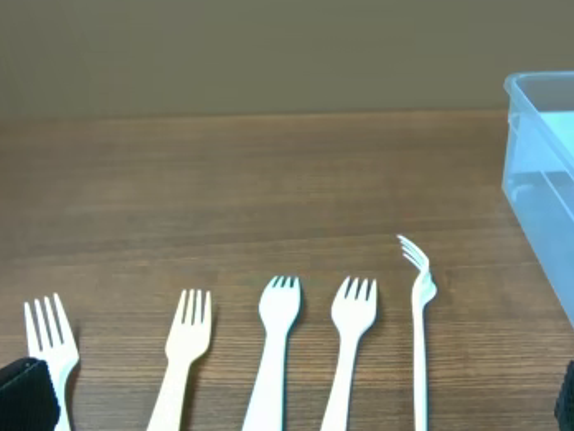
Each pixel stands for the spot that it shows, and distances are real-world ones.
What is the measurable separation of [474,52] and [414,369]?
401mm

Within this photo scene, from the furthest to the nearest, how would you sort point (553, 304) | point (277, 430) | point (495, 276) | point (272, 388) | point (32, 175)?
point (32, 175)
point (495, 276)
point (553, 304)
point (272, 388)
point (277, 430)

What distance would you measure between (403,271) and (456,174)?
0.152 m

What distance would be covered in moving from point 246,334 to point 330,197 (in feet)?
0.550

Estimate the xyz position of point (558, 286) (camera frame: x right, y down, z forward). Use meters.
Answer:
(0.179, 0.047, 0.346)

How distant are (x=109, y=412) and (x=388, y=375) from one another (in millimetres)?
156

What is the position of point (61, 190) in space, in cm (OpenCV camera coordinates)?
(-20.9, -2.4, 50.7)

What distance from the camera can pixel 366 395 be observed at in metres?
0.297

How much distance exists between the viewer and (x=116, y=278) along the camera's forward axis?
39.5 cm

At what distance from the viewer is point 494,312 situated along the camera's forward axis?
34.2 centimetres

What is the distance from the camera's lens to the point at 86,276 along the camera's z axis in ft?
1.311

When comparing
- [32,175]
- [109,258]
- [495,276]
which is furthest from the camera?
[32,175]

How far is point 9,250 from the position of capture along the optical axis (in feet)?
1.416

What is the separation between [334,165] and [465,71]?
0.675 feet

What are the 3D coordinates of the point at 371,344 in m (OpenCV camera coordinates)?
(0.052, 0.078, 0.327)

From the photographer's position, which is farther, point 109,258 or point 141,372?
point 109,258

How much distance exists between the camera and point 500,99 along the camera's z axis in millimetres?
603

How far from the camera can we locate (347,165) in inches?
20.12

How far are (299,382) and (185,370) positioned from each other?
0.217 feet

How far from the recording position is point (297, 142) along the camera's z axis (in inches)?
22.10

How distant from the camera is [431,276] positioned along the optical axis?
37.2 centimetres

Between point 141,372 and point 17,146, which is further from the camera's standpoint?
point 17,146

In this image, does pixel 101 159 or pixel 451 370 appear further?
pixel 101 159
